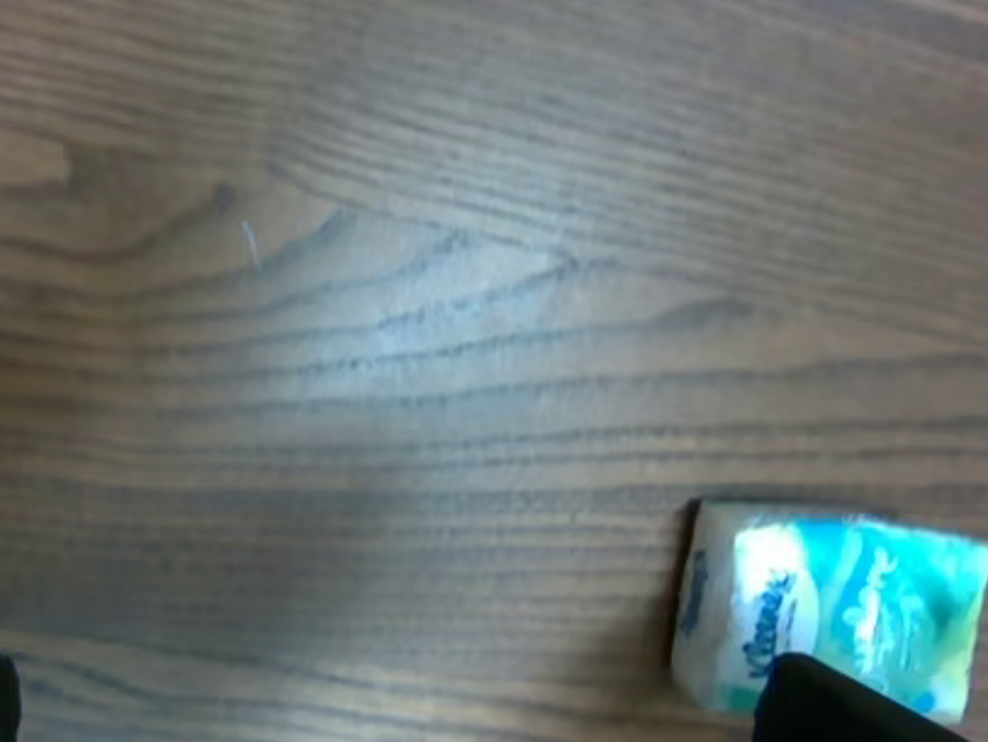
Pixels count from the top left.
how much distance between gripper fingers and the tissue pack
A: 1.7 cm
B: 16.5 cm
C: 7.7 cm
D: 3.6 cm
B: 16.5 cm
